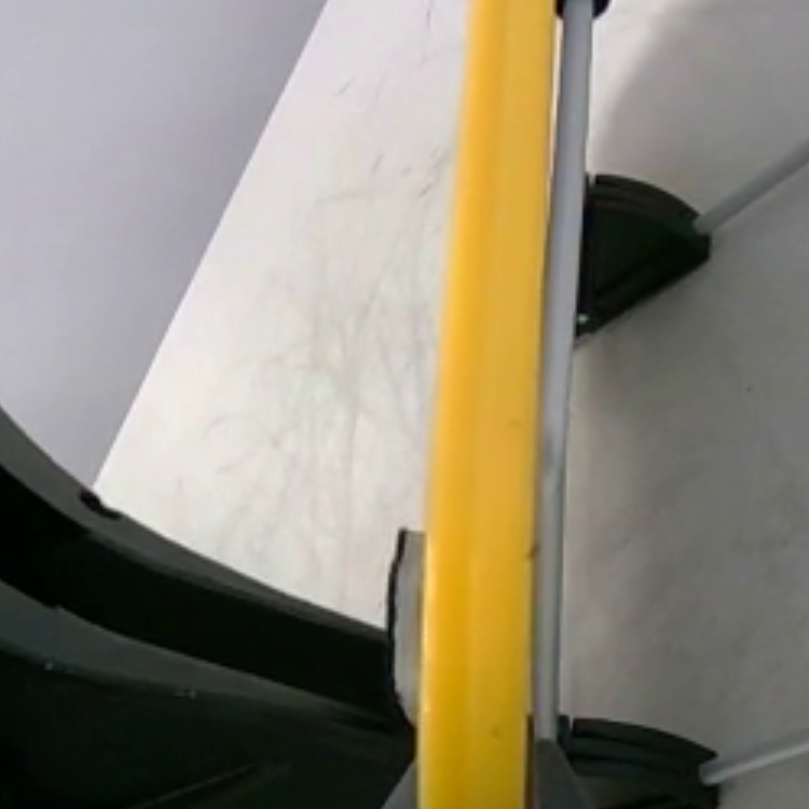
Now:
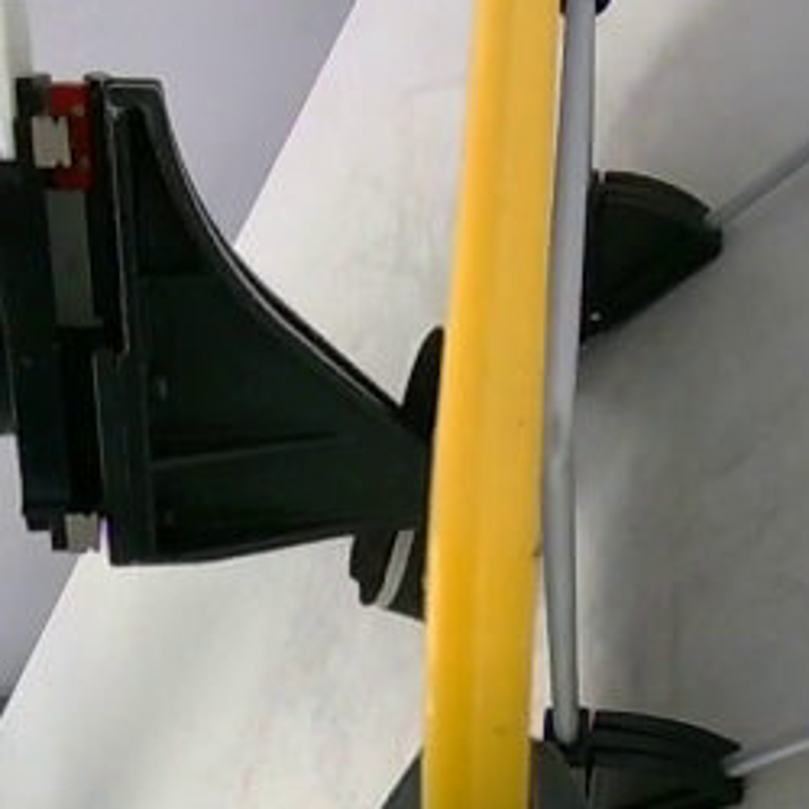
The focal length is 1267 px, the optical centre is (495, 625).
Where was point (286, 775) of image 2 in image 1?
out of view
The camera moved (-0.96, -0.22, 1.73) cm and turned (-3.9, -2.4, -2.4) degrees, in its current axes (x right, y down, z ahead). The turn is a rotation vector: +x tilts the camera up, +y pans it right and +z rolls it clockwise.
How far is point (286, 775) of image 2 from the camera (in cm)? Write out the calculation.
In image 1: out of view, so can't triangulate
Depth ≈ 42.6 cm
